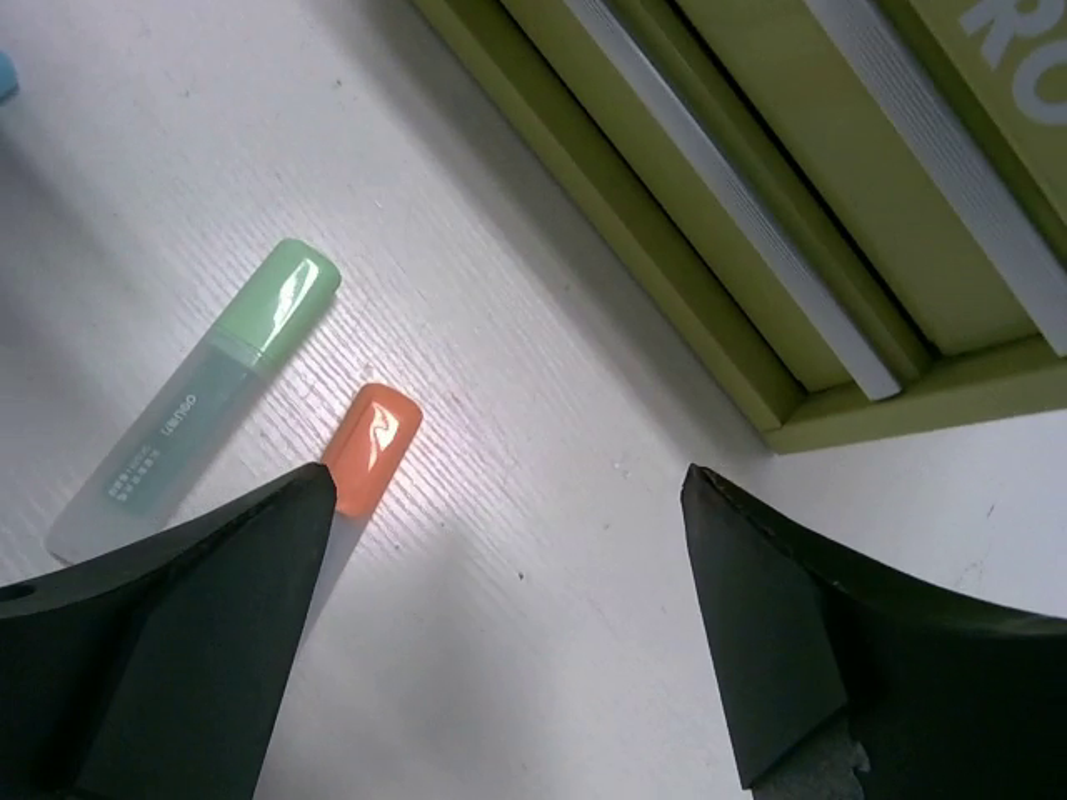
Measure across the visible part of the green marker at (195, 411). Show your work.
Physical size ≈ 2.4 cm
Opposite edges: (164, 386), (227, 436)
Size in pixels = √((227 - 164)² + (436 - 386)²) = 80 px
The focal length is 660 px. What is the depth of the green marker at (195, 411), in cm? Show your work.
Distance = focal length × physical size / size in pixels = 660 × 2.4 / 80 = 19.8 cm
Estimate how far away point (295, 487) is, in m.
0.130
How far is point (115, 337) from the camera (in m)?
0.204
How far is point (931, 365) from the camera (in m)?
0.219
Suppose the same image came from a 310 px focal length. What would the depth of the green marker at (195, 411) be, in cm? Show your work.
Distance = focal length × physical size / size in pixels = 310 × 2.4 / 80 = 9.3 cm
